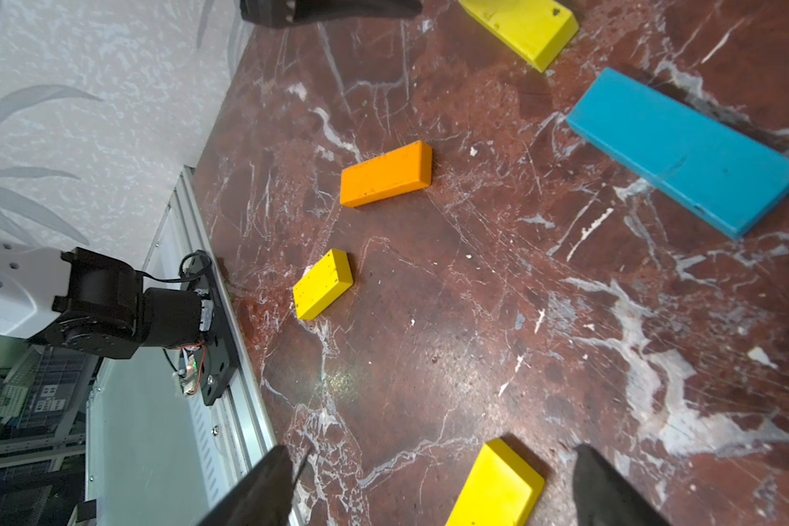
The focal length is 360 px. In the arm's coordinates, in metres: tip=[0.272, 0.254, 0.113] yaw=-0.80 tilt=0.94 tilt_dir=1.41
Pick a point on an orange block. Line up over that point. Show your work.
Orange block: pixel (396, 173)
Going straight down, the gripper lands at: (569, 413)
Error right in the image ≈ -0.107 m
Error up in the image ≈ 0.143 m
Image right, in the arm's axes = (cos(yaw), sin(yaw)) = (cos(-0.80), sin(-0.80)) = (0.697, -0.717)
Image up, in the arm's axes = (-sin(yaw), cos(yaw)) = (0.717, 0.697)
Move = error right × image right + error up × image up = -0.107 × (0.697, -0.717) + 0.143 × (0.717, 0.697) = (0.028, 0.176) m
New position = tip + move = (0.272, 0.254) + (0.028, 0.176) = (0.300, 0.430) m
Distance to move = √(0.028² + 0.176²) = 0.178 m
Lined up already (within 0.02 m)? 0.178 ≥ 0.02, so no
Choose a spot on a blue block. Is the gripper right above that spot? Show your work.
Blue block: pixel (721, 173)
Going straight down, the gripper lands at: (569, 413)
Error right in the image ≈ 0.071 m
Error up in the image ≈ 0.090 m
Image right, in the arm's axes = (cos(yaw), sin(yaw)) = (cos(-0.80), sin(-0.80)) = (0.697, -0.717)
Image up, in the arm's axes = (-sin(yaw), cos(yaw)) = (0.717, 0.697)
Move = error right × image right + error up × image up = 0.071 × (0.697, -0.717) + 0.090 × (0.717, 0.697) = (0.114, 0.012) m
New position = tip + move = (0.272, 0.254) + (0.114, 0.012) = (0.386, 0.266) m
Distance to move = √(0.114² + 0.012²) = 0.115 m
Lined up (within 0.02 m)? 0.115 ≥ 0.02, so no
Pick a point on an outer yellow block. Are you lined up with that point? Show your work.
Outer yellow block: pixel (325, 282)
Going straight down, the gripper lands at: (569, 413)
Error right in the image ≈ -0.184 m
Error up in the image ≈ 0.075 m
Image right, in the arm's axes = (cos(yaw), sin(yaw)) = (cos(-0.80), sin(-0.80)) = (0.697, -0.717)
Image up, in the arm's axes = (-sin(yaw), cos(yaw)) = (0.717, 0.697)
Move = error right × image right + error up × image up = -0.184 × (0.697, -0.717) + 0.075 × (0.717, 0.697) = (-0.074, 0.184) m
New position = tip + move = (0.272, 0.254) + (-0.074, 0.184) = (0.198, 0.438) m
Distance to move = √((-0.074)² + 0.184²) = 0.198 m
Lined up (within 0.02 m)? 0.198 ≥ 0.02, so no
